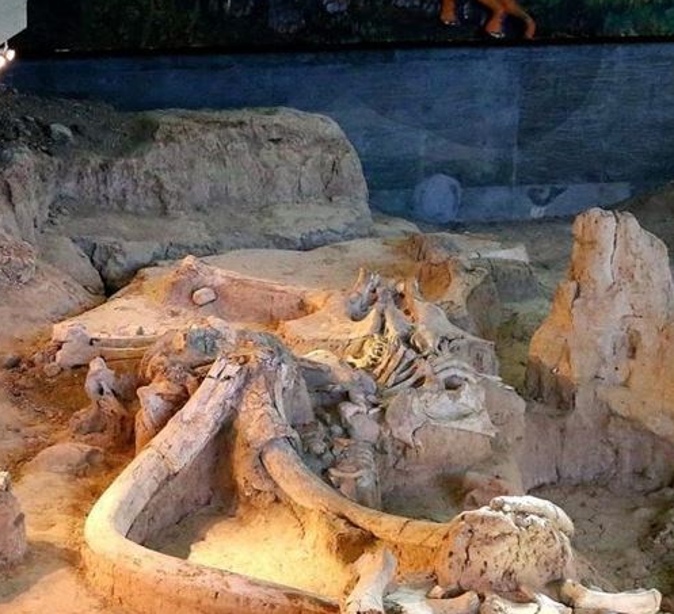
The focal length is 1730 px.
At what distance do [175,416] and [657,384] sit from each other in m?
3.54

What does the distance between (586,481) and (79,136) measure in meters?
5.85

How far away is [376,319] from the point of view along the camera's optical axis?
12.0 metres

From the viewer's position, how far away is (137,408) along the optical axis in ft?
35.3

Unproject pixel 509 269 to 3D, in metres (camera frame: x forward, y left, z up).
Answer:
(14.78, -1.48, 0.33)

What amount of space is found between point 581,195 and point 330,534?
992 cm

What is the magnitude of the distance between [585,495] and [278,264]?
3394mm

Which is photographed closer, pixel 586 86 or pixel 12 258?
pixel 12 258

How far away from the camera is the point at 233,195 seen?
15523 mm

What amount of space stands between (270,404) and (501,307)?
14.7ft

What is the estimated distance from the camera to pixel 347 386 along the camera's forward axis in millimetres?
10790

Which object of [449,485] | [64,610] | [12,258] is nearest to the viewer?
[64,610]

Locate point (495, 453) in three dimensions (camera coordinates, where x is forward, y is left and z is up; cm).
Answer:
(1069, -98, -91)

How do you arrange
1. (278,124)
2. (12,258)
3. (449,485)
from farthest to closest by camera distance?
(278,124) > (12,258) > (449,485)

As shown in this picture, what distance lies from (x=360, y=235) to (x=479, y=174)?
3.03 metres

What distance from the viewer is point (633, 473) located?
39.6 feet

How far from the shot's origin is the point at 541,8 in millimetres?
17444

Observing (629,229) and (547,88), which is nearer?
(629,229)

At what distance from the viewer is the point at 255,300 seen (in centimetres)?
1325

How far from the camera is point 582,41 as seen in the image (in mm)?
17681

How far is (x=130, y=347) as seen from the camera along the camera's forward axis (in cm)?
1208

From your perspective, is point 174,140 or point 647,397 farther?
point 174,140

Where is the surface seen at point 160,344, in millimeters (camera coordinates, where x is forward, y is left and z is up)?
(11199, 1143, -246)
